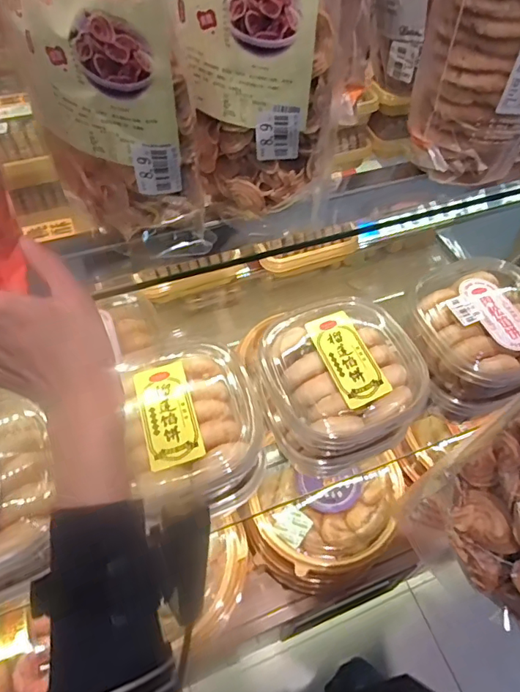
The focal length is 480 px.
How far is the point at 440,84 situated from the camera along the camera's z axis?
1.233 feet

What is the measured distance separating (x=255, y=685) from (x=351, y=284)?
3.347 ft

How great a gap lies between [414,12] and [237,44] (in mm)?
277

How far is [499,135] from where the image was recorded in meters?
0.383

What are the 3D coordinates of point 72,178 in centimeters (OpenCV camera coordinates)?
(-13.9, -12.5, 35.9)

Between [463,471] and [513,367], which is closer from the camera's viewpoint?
[463,471]

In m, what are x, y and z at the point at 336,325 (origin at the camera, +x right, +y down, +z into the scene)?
(0.087, -0.024, 0.542)

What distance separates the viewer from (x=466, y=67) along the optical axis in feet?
1.175

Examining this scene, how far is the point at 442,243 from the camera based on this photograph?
137.0 centimetres

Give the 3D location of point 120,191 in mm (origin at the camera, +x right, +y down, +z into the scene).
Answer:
(-97, -109, 337)

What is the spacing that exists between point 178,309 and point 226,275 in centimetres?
45.2

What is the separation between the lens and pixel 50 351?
11.67 inches

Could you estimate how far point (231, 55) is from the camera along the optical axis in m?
0.292

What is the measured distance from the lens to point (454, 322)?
1.788ft

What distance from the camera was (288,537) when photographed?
716mm

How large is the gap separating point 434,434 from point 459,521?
542 millimetres

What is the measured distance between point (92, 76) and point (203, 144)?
109 millimetres

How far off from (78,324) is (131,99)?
0.455 ft

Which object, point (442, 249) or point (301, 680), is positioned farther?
point (442, 249)

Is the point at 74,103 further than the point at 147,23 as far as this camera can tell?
Yes

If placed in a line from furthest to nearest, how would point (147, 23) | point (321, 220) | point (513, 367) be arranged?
point (321, 220) > point (513, 367) > point (147, 23)

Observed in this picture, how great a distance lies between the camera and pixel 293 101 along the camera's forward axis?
0.998ft

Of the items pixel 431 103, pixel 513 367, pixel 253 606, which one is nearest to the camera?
pixel 431 103
